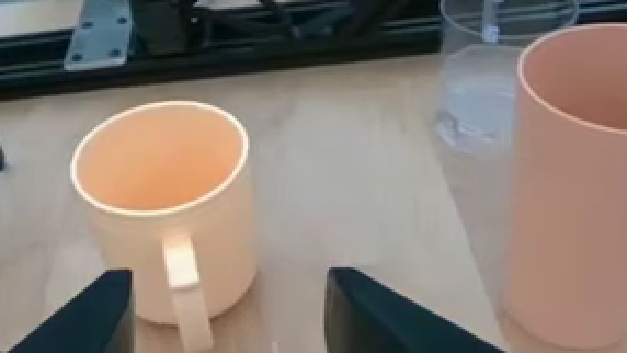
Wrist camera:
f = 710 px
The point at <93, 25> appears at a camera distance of 574 millimetres.
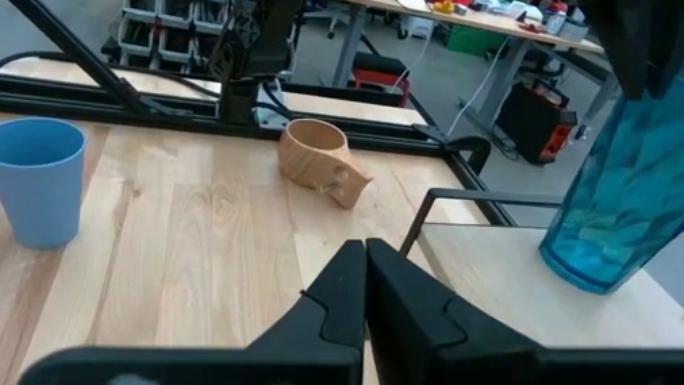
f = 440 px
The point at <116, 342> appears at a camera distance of 353 millimetres.
